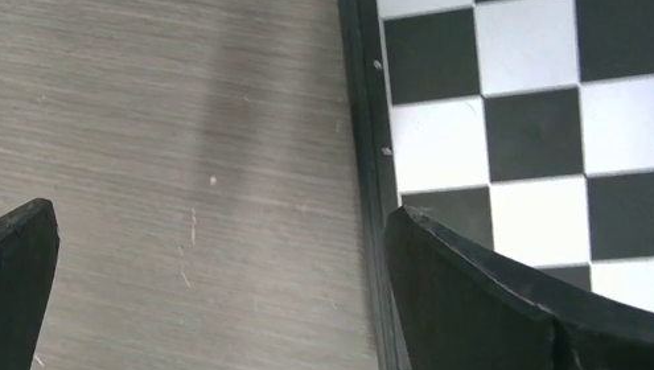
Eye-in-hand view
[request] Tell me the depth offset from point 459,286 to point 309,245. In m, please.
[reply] ~0.160 meters.
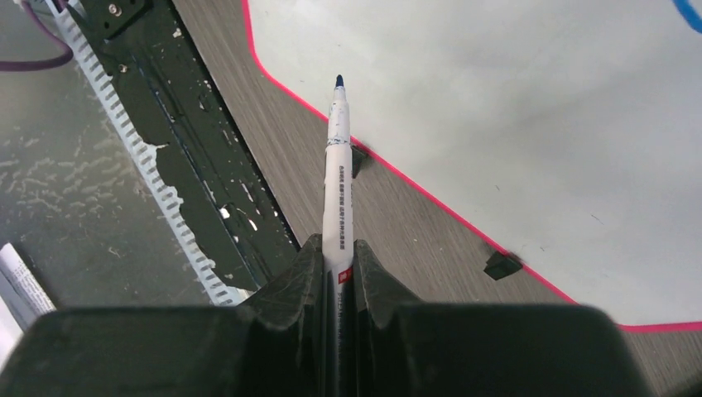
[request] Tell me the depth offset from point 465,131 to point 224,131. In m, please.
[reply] ~0.140 meters.
